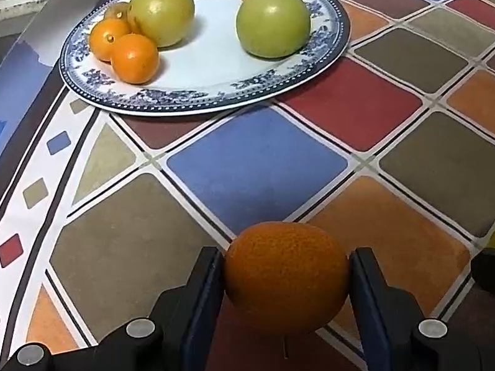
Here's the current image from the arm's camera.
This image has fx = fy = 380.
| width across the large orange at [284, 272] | 0.036 m |
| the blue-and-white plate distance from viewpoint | 0.231 m |
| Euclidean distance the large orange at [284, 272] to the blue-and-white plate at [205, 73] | 0.163 m |
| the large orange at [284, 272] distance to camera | 0.101 m |
